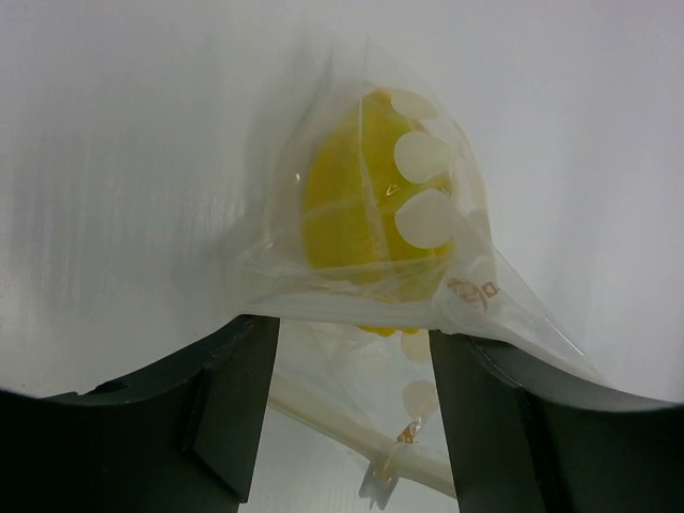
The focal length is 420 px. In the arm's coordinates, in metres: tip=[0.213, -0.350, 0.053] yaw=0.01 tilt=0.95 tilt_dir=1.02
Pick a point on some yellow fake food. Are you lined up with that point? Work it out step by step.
Yellow fake food: at (357, 189)
Spot straight below the gripper: (350, 310)
Offset right in the picture ≈ 0.009 m
Offset up in the picture ≈ 0.043 m
Picture right, in the arm's axes = (cos(yaw), sin(yaw)) = (cos(0.01), sin(0.01)) = (1.000, 0.010)
Picture up, in the arm's axes = (-sin(yaw), cos(yaw)) = (-0.010, 1.000)
Move = offset right × picture right + offset up × picture up = 0.009 × (1.000, 0.010) + 0.043 × (-0.010, 1.000) = (0.009, 0.043) m
Target = tip + move = (0.213, -0.350) + (0.009, 0.043) = (0.222, -0.307) m
Distance to move = √(0.009² + 0.043²) = 0.044 m
Lined up (within 0.02 m)? 0.044 ≥ 0.02, so no
